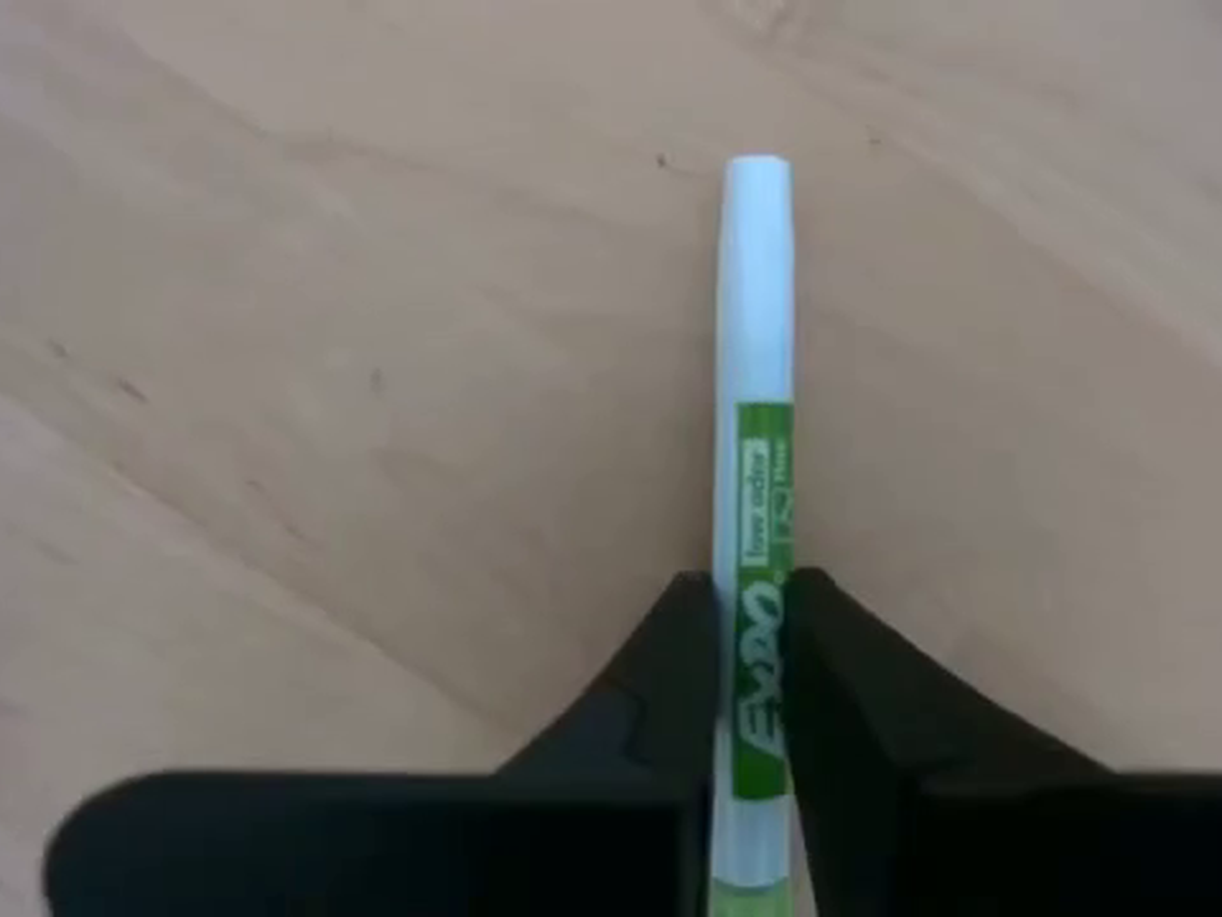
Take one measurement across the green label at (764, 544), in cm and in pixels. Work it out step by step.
Actual size ≈ 4.8 cm
Edge pixels: (759, 798), (767, 404)
Size in pixels = √((767 − 759)² + (798 − 404)²) = 394 px
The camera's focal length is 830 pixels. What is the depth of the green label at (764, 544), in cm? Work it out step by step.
Depth = focal length × actual size ÷ size in pixels = 830 × 4.8 ÷ 394 = 10.1 cm
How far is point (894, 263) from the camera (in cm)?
10.9
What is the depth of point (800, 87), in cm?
10.6
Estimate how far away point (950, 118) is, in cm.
10.7
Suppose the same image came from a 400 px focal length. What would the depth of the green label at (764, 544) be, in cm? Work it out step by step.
Depth = focal length × actual size ÷ size in pixels = 400 × 4.8 ÷ 394 = 4.9 cm
